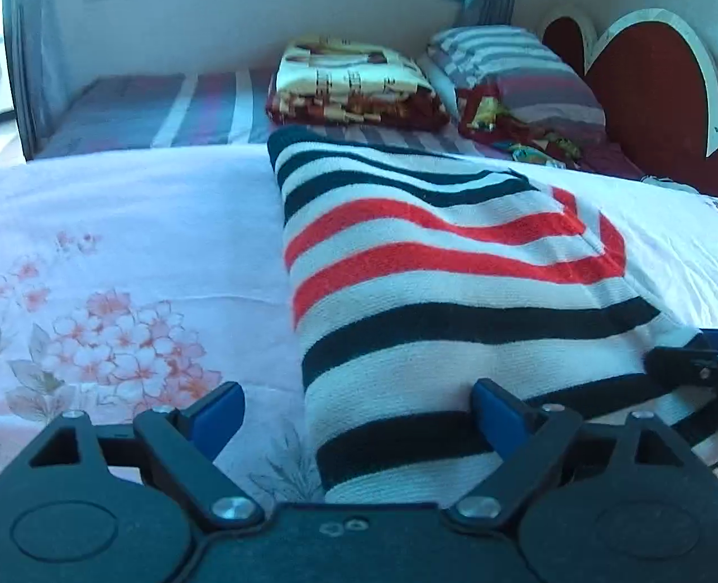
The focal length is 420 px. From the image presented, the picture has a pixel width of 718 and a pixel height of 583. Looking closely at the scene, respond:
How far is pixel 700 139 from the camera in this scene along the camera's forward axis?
94.1cm

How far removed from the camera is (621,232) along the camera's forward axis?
0.930 feet

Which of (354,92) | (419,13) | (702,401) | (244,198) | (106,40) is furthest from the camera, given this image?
(419,13)

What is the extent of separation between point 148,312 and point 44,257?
9.8 cm

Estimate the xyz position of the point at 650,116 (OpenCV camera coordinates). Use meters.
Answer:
(1.053, -0.634, 1.132)

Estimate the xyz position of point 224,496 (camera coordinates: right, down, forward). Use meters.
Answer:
(-0.023, 0.035, 0.063)

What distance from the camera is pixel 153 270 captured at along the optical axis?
21.9cm

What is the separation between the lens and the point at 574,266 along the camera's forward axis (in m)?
0.230

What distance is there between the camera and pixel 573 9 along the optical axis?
4.476ft

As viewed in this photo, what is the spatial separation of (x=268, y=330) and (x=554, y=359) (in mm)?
134

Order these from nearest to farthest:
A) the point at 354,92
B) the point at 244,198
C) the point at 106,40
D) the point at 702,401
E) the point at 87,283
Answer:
1. the point at 702,401
2. the point at 87,283
3. the point at 244,198
4. the point at 354,92
5. the point at 106,40

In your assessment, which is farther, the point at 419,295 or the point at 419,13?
the point at 419,13

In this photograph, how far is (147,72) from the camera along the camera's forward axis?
1333 millimetres

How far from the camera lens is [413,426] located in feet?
0.439

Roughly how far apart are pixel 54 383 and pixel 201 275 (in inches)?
4.04

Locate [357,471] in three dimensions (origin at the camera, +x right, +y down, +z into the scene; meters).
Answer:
(-0.001, 0.058, 0.126)

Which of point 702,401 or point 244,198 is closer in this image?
point 702,401

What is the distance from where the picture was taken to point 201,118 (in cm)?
102.3

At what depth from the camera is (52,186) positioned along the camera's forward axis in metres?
0.263

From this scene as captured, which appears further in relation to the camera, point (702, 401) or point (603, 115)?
point (603, 115)

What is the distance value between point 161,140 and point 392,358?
0.985 metres

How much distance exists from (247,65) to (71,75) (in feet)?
2.490

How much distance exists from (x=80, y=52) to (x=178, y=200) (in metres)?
1.614
